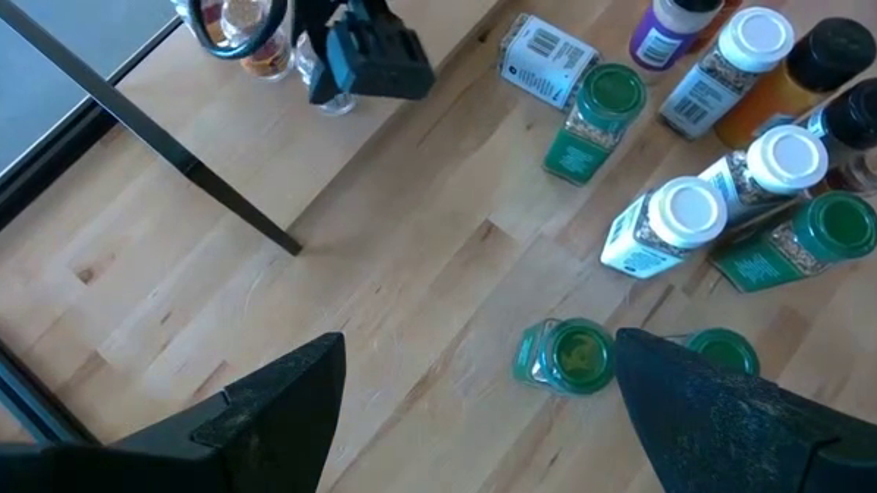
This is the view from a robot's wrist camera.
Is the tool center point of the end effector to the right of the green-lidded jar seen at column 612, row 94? no
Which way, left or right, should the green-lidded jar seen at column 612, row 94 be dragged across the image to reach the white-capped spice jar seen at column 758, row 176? right
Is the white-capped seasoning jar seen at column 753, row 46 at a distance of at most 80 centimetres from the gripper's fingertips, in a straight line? yes
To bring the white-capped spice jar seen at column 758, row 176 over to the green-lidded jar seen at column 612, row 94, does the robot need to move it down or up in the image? up
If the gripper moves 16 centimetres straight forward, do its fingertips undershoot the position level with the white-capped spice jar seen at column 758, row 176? yes
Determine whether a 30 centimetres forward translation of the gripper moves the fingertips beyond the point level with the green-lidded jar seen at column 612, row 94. yes
